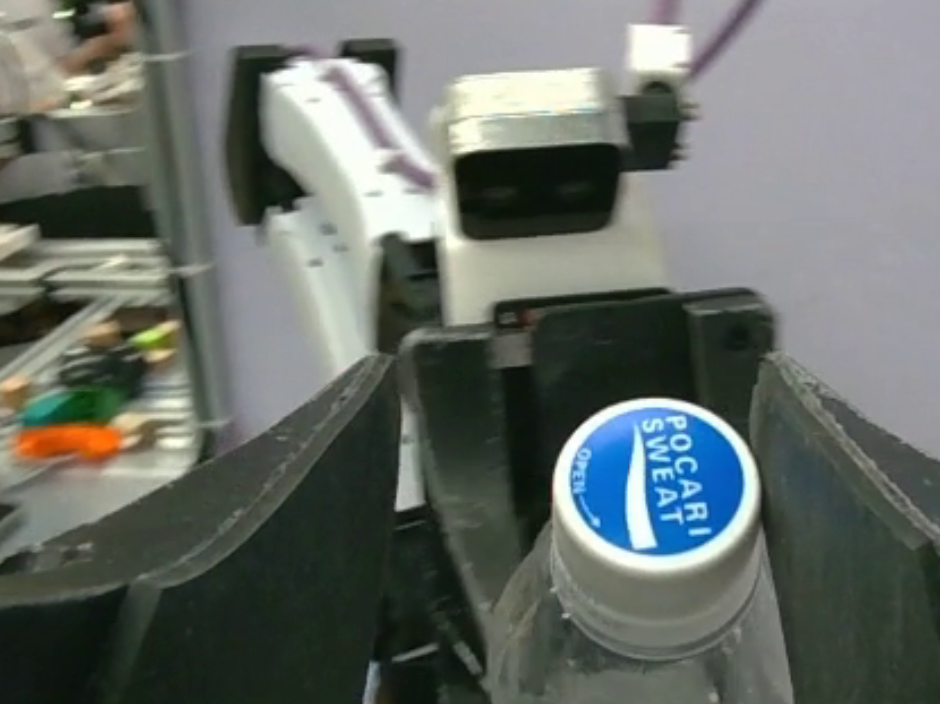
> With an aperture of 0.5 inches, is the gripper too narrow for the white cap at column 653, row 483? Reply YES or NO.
YES.
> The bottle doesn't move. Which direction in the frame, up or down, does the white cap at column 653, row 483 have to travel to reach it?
Down.
